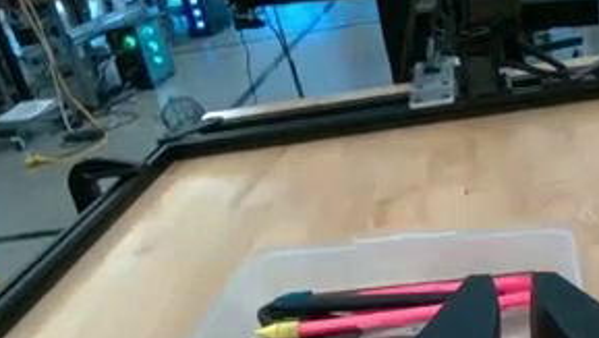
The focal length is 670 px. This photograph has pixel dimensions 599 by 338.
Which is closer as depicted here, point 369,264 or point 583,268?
point 583,268

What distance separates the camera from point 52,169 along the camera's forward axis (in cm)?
380.2

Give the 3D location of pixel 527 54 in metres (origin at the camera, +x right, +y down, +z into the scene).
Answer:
(0.264, -0.134, 0.748)

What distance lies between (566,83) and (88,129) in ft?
12.433

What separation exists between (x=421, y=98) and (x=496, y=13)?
13.3 centimetres

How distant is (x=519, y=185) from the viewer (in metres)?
0.541

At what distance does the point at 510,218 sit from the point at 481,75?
0.908 ft

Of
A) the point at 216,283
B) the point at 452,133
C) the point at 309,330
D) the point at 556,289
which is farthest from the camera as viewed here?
the point at 452,133

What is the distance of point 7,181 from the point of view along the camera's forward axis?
12.464ft

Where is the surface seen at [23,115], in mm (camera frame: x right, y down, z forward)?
(-1525, -305, 4230)

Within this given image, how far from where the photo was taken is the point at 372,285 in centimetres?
45.1

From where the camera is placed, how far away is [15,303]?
557mm

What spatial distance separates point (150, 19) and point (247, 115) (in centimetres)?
407.5

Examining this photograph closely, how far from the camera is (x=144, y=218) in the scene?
0.672m

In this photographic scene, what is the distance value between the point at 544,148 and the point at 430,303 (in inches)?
10.77

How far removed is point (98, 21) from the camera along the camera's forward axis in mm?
4515

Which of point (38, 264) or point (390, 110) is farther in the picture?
point (390, 110)

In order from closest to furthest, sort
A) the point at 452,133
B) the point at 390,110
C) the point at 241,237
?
the point at 241,237 → the point at 452,133 → the point at 390,110

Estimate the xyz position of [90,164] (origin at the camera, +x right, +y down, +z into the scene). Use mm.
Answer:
(-210, -4, 757)

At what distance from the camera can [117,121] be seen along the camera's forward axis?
164.99 inches

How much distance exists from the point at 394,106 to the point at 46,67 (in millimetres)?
4070

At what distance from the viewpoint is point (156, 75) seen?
4732mm

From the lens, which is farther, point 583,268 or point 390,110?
point 390,110
